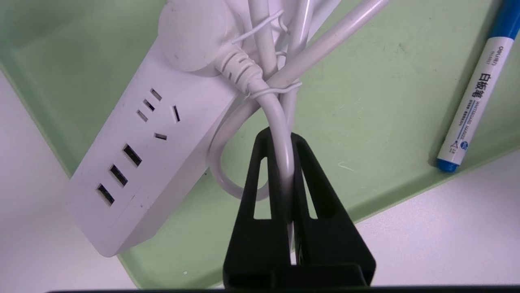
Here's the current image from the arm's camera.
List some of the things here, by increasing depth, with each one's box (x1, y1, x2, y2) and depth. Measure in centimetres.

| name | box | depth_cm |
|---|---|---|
| blue whiteboard marker | [437, 0, 520, 172] | 19.4 |
| green tray | [0, 0, 520, 288] | 21.0 |

